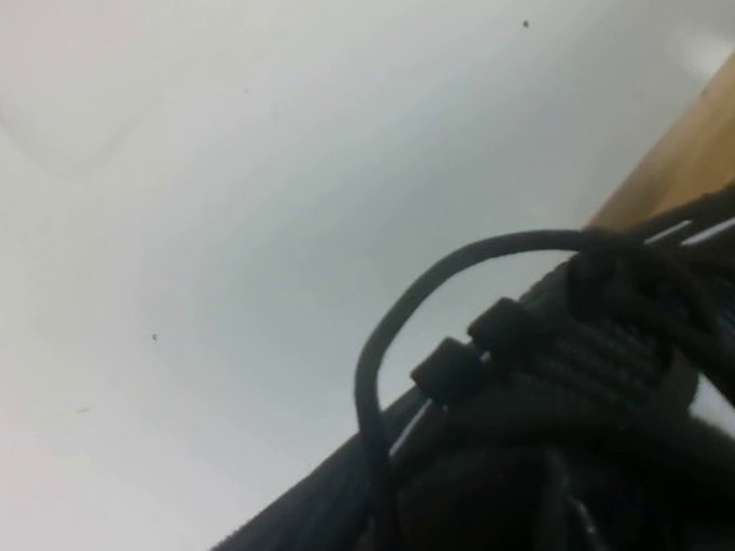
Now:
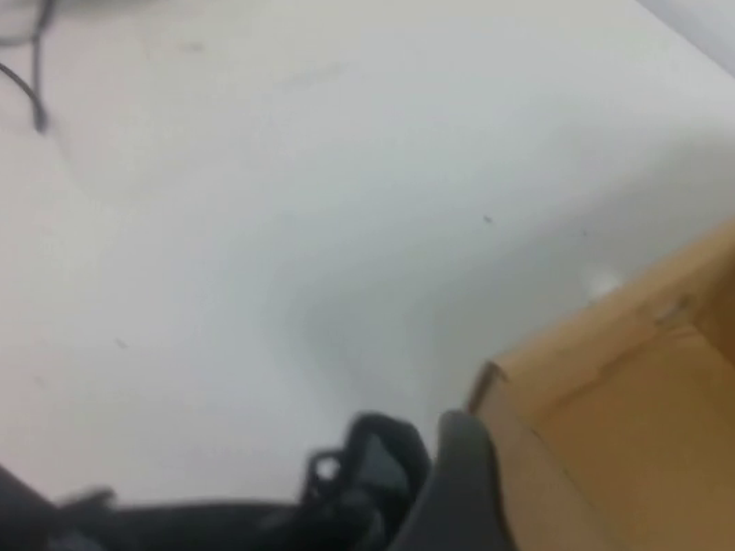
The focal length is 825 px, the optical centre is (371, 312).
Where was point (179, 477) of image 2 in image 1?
[268, 474]
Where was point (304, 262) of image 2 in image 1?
[324, 174]
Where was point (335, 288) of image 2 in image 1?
[368, 192]
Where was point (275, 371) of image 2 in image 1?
[334, 315]
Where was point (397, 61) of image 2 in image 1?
out of view
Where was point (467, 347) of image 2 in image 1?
[548, 206]
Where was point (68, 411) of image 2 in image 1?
[125, 439]
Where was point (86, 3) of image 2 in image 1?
out of view
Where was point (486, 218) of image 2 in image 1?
[520, 36]
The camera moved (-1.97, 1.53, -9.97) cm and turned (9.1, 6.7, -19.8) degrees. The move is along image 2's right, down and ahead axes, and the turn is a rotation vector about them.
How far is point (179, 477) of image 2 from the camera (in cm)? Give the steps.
Same point in image 1: (268, 474)
Lens distortion: small
Corrected for the turn = (268, 474) rotated by (-9.1, -6.7, 19.8) degrees = (87, 554)
Disparity in x = 87 - 179 = -92 px
Pixels from centre = 87 - 371 = -284 px
Depth = (focal length · move right - pixels from centre · move ahead) / disparity = (825 · (-1.97) - (-284) · (-9.97)) / (-92) = (-1625.25 - 2831.48) / (-92) = -4456.73 / (-92) = 48.4 cm
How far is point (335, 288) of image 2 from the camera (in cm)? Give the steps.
Same point in image 1: (368, 192)
Lens distortion: small
Corrected for the turn = (368, 192) rotated by (-9.1, -6.7, 19.8) degrees = (292, 311)
Disparity in x = 292 - 335 = -43 px
Pixels from centre = 292 - 371 = -79 px
Depth = (focal length · move right - pixels from centre · move ahead) / disparity = (825 · (-1.97) - (-79) · (-9.97)) / (-43) = (-1625.25 - 787.63) / (-43) = -2412.88 / (-43) = 56.1 cm
